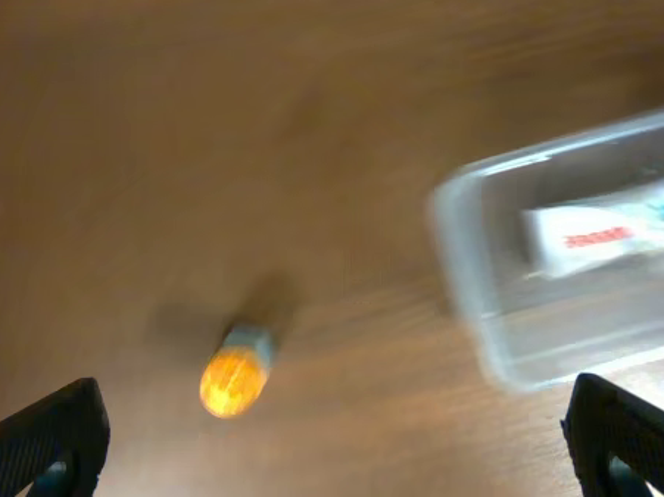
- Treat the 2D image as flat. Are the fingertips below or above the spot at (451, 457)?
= above
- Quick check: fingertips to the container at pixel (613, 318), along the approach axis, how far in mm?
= 232
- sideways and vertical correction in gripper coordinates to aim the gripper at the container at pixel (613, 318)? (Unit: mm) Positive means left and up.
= [-210, -149]
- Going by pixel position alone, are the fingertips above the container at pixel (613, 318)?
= no
